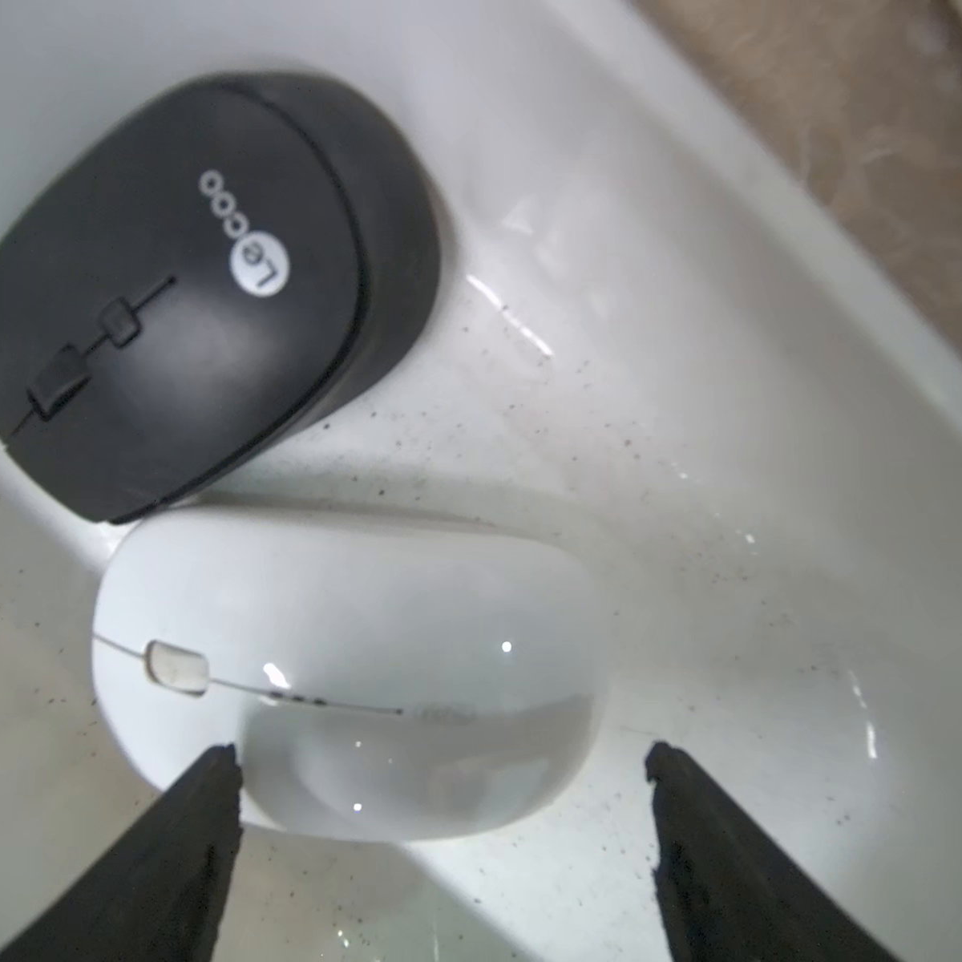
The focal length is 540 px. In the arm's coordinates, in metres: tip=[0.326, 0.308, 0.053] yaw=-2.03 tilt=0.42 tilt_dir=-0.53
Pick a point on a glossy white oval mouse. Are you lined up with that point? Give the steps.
Glossy white oval mouse: at (350, 635)
Spot straight below the gripper: (446, 765)
Gap right in the picture ≈ -0.018 m
Gap up in the picture ≈ 0.022 m
Picture right, in the arm's axes = (cos(yaw), sin(yaw)) = (cos(-2.03), sin(-2.03)) = (-0.443, -0.896)
Picture up, in the arm's axes = (-sin(yaw), cos(yaw)) = (0.896, -0.443)
Move = gap right · picture right + gap up · picture up = -0.018 · (-0.443, -0.896) + 0.022 · (0.896, -0.443) = (0.028, 0.006) m
Goal = tip + move = (0.326, 0.308) + (0.028, 0.006) = (0.354, 0.314) m
Distance to move = √(0.028² + 0.006²) = 0.029 m
Lined up (within 0.02 m)? 0.029 ≥ 0.02, so no
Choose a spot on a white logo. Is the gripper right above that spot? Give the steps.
White logo: at (260, 265)
Spot straight below the gripper: (446, 765)
Gap right in the picture ≈ -0.033 m
Gap up in the picture ≈ 0.085 m
Picture right, in the arm's axes = (cos(yaw), sin(yaw)) = (cos(-2.03), sin(-2.03)) = (-0.443, -0.896)
Picture up, in the arm's axes = (-sin(yaw), cos(yaw)) = (0.896, -0.443)
Move = gap right · picture right + gap up · picture up = -0.033 · (-0.443, -0.896) + 0.085 · (0.896, -0.443) = (0.091, -0.008) m
Goal = tip + move = (0.326, 0.308) + (0.091, -0.008) = (0.417, 0.300) m
Distance to move = √(0.091² + (-0.008)²) = 0.091 m
Lined up (within 0.02 m)? 0.091 ≥ 0.02, so no
